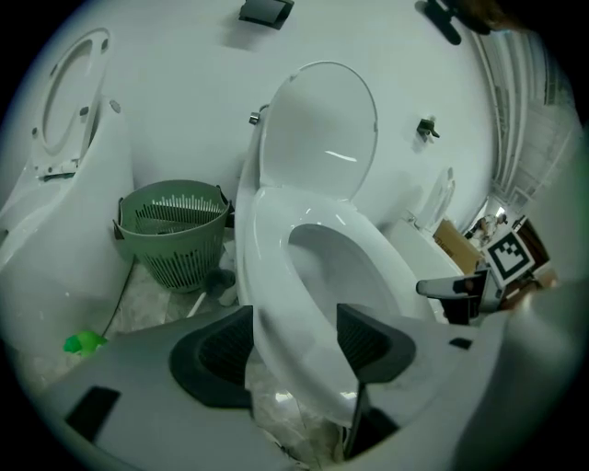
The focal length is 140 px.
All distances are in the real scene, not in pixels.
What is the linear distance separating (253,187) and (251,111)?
16.24 inches

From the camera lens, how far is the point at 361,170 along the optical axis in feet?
1.318

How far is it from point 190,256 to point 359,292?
43.4 centimetres

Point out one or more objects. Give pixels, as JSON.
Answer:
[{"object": "seat", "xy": [277, 276]}]

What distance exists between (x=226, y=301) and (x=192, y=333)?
42.5 cm

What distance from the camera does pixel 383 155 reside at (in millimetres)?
702

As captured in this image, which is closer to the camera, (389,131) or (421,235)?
(389,131)

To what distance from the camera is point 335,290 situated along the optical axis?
1.202 feet

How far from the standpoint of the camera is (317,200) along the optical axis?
37.2 cm

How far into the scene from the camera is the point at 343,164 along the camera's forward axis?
14.83 inches

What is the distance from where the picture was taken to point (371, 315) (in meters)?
0.065

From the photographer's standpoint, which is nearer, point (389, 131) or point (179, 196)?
point (179, 196)

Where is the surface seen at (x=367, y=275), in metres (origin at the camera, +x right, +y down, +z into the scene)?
(0.166, 0.093, 0.295)

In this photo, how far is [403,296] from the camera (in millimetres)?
218

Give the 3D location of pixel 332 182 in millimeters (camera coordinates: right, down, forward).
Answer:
(109, -160, 395)

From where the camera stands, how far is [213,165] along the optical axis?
537mm

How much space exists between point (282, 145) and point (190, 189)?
0.400 m
